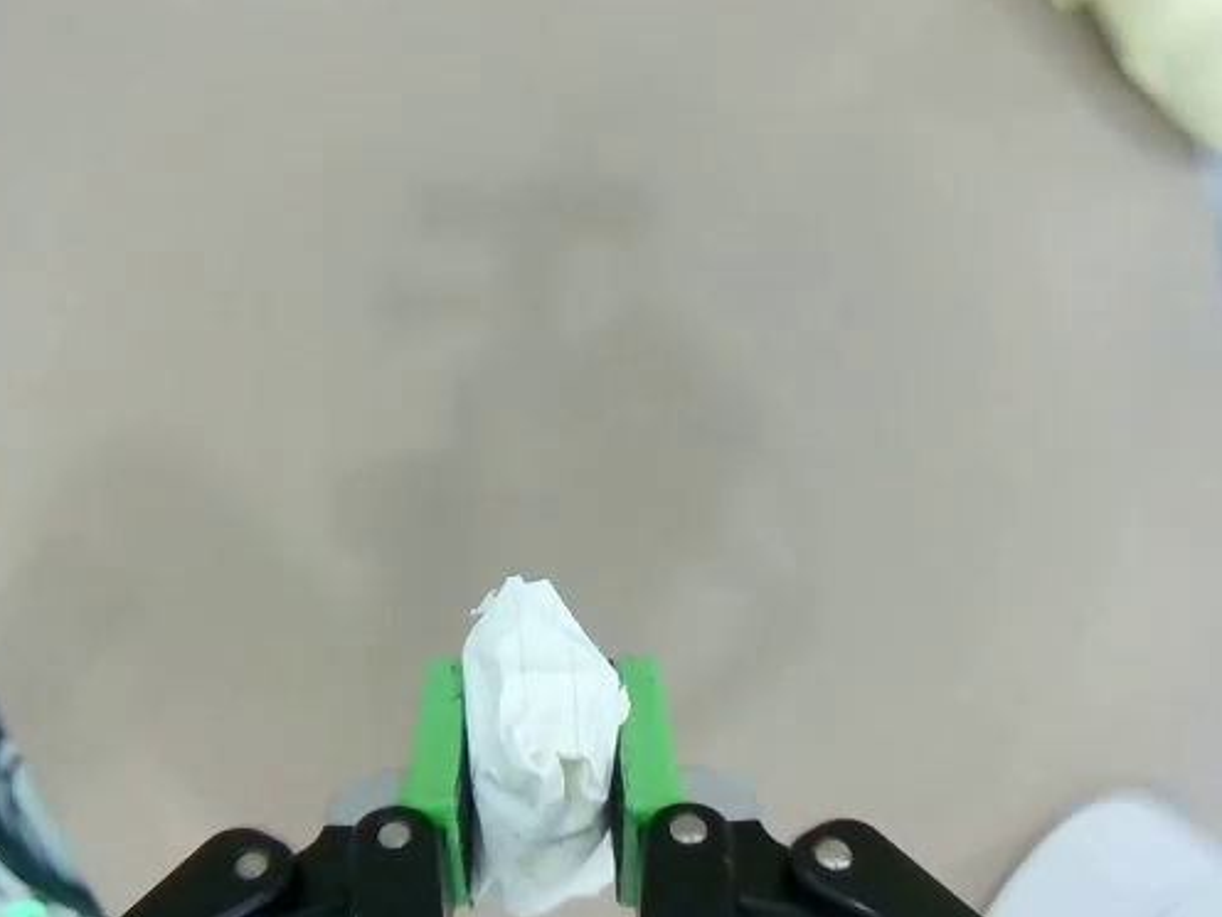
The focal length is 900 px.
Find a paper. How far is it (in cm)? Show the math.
Location: (545, 696)
Endpoints: (469, 749), (617, 742)
Span in the image = √((617 - 469)² + (749 - 742)²) = 148 px
Physical span ≈ 2.1 cm
Distance = focal length · physical span / span in the image = 900 · 2.1 / 148 = 12.8 cm
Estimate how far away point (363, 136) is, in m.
0.300
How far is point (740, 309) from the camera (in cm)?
32.2
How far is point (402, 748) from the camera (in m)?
0.342
